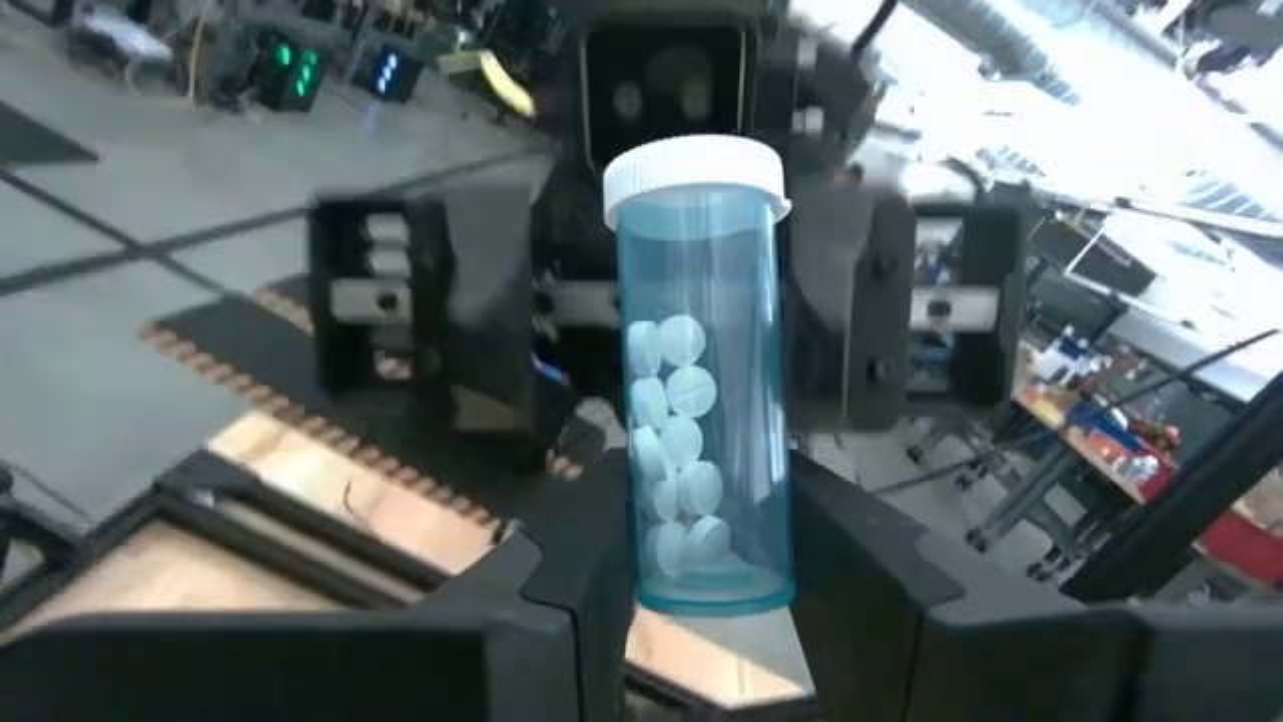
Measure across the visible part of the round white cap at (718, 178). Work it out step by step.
Real size ≈ 2.6 cm
Opposite edges: (604, 184), (783, 176)
Size in the image = √((783 - 604)² + (184 - 176)²) = 179 px
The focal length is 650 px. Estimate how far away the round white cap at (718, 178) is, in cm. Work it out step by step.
Distance = focal length × real size / size in the image = 650 × 2.6 / 179 = 9.4 cm
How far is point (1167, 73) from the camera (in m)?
3.339
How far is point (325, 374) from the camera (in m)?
0.173
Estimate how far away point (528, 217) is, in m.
0.151
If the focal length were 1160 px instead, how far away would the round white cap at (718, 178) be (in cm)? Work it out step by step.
Distance = focal length × real size / size in the image = 1160 × 2.6 / 179 = 16.8 cm
